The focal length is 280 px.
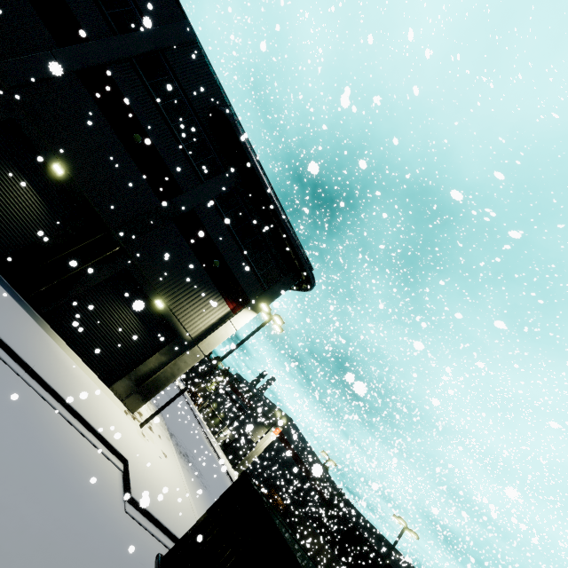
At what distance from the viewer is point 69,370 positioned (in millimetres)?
12211

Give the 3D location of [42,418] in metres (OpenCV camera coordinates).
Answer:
(-7.26, 4.04, 8.52)

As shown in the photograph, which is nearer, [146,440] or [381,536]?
[146,440]

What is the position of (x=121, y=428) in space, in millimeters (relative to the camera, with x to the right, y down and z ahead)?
(-7383, 6538, 12875)

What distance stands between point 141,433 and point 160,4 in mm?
23290

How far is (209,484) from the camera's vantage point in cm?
2220

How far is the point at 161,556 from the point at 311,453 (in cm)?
4828

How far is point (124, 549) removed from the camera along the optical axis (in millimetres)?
7703

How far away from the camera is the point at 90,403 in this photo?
11703 millimetres

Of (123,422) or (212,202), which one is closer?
(212,202)

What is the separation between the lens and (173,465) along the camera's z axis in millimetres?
16109

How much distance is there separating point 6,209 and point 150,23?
13532mm

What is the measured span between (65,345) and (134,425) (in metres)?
5.33

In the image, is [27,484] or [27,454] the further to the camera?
[27,454]

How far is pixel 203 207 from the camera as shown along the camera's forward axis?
17.5m

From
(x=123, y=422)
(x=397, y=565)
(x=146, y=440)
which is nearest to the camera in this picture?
(x=123, y=422)

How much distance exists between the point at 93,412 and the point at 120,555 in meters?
5.57

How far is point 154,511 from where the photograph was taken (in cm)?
1003

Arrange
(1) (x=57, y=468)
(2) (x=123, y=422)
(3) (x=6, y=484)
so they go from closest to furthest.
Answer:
(3) (x=6, y=484)
(1) (x=57, y=468)
(2) (x=123, y=422)

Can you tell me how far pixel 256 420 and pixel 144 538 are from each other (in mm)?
43142

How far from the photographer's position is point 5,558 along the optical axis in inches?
189

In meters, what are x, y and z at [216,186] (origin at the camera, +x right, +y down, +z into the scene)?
(-4.21, -6.03, 17.62)

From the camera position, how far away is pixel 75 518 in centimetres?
689
